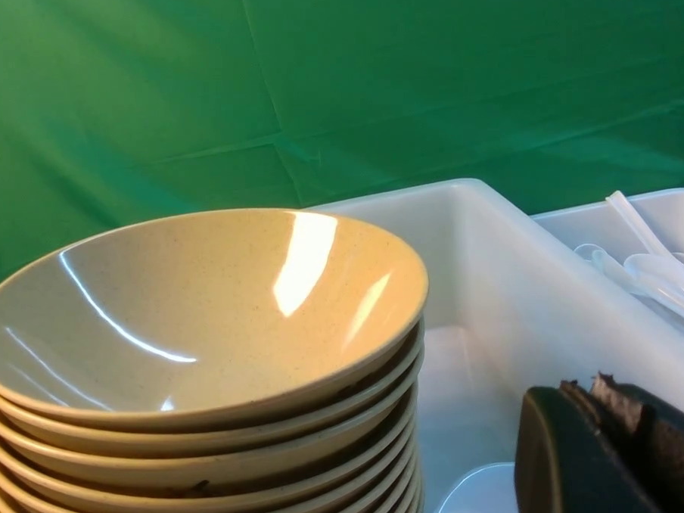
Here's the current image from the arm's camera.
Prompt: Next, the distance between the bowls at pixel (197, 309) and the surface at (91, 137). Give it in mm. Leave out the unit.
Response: 347

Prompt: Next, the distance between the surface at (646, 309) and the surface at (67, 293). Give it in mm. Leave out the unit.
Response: 325

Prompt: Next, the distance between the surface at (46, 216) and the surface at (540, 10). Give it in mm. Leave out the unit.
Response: 536

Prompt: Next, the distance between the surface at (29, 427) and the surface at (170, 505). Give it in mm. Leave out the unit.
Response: 64

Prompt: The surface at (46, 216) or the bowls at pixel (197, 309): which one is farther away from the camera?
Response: surface at (46, 216)

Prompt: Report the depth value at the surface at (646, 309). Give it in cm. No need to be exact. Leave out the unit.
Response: 39

